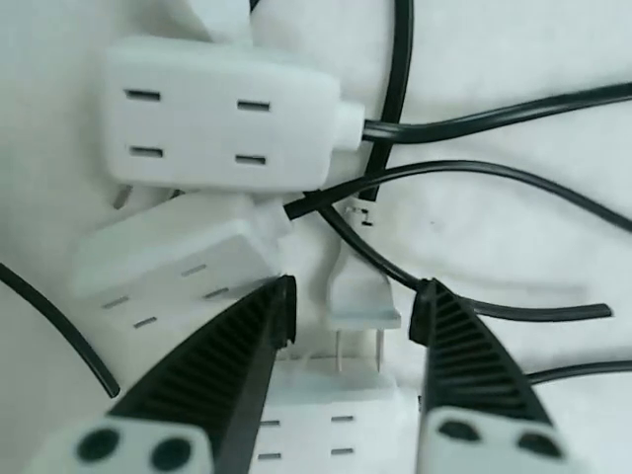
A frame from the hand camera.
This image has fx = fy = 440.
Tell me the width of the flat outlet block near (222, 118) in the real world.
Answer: 3.0 centimeters
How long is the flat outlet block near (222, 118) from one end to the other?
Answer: 5.6 centimeters
